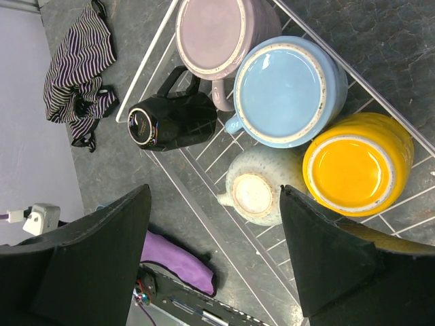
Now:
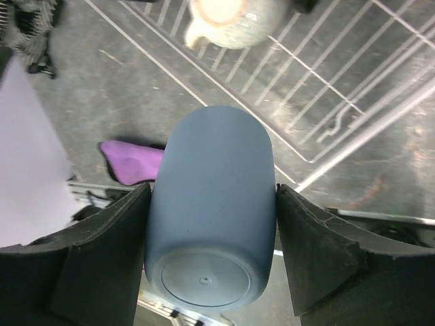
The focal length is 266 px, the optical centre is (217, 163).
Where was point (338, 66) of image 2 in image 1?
hidden
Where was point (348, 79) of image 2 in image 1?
hidden
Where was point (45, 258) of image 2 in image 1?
on the gripper
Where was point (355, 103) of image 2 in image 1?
hidden
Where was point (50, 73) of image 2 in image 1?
[91, 148]
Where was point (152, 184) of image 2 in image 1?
[158, 267]
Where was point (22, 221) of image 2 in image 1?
hidden
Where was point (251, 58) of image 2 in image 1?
hidden
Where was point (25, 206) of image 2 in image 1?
hidden
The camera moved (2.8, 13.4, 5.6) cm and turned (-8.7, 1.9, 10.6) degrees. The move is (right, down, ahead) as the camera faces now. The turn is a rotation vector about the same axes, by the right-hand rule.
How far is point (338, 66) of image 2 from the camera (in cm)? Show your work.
Match in image 1: hidden, so can't triangulate
Estimated depth ≈ 33.1 cm
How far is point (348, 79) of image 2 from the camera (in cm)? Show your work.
Match in image 1: hidden, so can't triangulate
Estimated depth ≈ 33.3 cm
